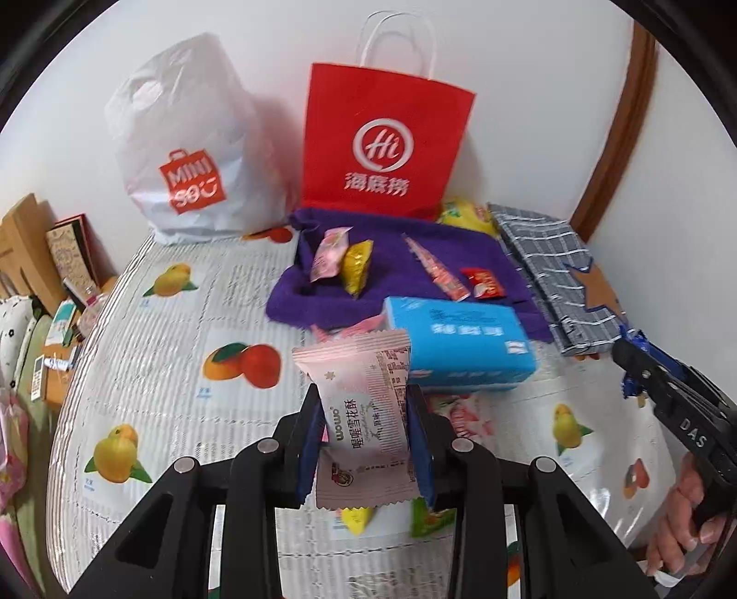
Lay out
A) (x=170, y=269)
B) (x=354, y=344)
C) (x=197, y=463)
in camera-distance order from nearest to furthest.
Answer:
(x=197, y=463) < (x=354, y=344) < (x=170, y=269)

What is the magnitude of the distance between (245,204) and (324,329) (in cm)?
22.6

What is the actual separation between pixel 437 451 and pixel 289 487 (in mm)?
42

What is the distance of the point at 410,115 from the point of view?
31.4 cm

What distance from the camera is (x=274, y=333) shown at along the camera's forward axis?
299 mm

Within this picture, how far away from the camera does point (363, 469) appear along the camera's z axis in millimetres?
97

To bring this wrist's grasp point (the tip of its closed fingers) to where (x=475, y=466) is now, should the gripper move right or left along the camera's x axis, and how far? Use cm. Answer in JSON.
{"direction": "right", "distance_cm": 3.0}

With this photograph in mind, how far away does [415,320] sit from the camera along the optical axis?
0.850 feet

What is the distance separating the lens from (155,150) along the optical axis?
0.250 m

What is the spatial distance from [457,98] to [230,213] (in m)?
0.366

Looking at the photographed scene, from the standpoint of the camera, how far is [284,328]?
30.4 centimetres

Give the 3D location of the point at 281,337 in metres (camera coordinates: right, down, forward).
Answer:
(-0.089, 0.018, 0.297)

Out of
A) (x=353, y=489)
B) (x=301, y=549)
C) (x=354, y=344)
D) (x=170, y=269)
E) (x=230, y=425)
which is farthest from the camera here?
(x=170, y=269)

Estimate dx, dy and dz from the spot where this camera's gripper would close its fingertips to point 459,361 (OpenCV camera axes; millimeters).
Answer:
(85, 2, 109)

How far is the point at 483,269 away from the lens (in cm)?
42.0

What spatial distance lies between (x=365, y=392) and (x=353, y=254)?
0.808 ft

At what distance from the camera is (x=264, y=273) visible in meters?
0.359

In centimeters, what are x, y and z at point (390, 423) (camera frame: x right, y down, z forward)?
(1.0, 3.9, 10.0)

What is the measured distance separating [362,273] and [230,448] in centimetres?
23.7

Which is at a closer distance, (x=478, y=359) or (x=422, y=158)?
(x=478, y=359)

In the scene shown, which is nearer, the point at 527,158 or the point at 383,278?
the point at 383,278

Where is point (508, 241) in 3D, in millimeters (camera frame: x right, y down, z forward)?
(258, -141, 444)

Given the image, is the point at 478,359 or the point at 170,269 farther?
the point at 170,269

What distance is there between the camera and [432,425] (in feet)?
0.276

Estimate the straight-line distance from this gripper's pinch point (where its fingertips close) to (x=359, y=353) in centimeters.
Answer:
2.4

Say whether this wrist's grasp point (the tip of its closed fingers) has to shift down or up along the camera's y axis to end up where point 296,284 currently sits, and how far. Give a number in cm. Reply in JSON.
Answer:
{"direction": "up", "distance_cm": 7.4}

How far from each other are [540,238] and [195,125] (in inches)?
24.90
